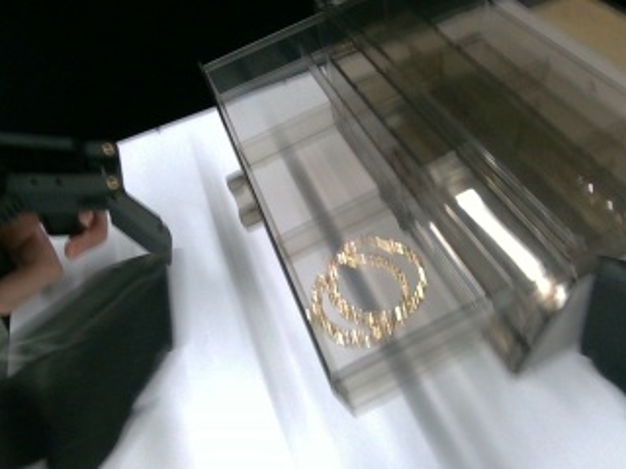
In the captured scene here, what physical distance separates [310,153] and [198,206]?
0.325ft

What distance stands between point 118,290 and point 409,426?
0.187 m

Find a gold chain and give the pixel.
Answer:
(368, 290)

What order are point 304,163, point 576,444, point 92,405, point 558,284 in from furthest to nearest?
1. point 304,163
2. point 576,444
3. point 558,284
4. point 92,405

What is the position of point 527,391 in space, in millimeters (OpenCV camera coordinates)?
(110, 81, 213)

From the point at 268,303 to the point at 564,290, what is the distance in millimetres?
178

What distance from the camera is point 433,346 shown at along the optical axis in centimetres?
14.9

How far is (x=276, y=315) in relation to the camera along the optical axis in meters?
0.270

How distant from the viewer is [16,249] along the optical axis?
25.8cm

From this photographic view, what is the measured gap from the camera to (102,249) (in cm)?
33.1

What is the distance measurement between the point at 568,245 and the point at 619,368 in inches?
2.85

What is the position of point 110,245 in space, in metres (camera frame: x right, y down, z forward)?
(-0.155, 0.008, 0.332)

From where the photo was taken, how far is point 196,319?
28.1cm

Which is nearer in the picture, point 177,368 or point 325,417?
point 325,417

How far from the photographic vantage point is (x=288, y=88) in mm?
410

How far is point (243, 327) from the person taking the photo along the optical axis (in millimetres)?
270

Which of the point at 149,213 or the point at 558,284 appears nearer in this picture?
the point at 558,284

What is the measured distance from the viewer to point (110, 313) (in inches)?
2.70
